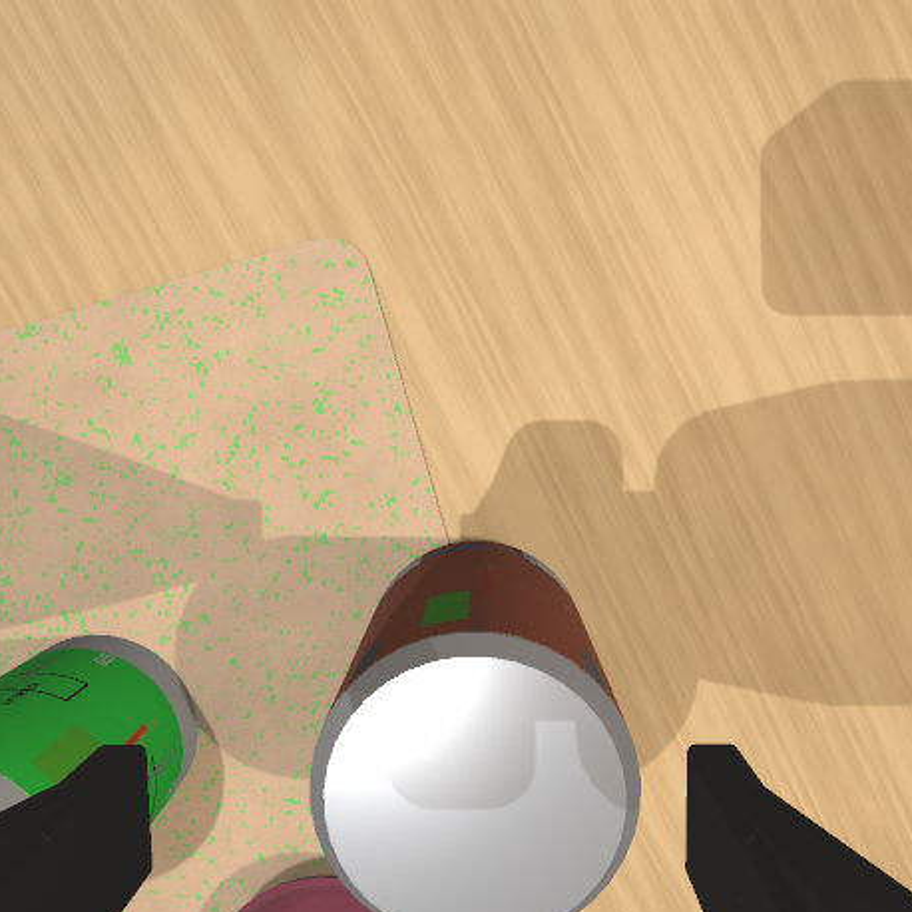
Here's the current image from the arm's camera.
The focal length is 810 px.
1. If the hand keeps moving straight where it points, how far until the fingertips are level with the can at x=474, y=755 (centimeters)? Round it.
7 centimeters.
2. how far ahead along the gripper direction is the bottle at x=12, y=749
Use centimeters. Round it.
10 centimeters.
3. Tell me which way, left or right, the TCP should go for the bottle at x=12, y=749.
Left.
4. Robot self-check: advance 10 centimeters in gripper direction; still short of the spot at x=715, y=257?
Yes.
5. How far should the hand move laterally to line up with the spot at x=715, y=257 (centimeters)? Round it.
9 centimeters to the right.
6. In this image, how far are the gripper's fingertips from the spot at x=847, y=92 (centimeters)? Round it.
27 centimeters.
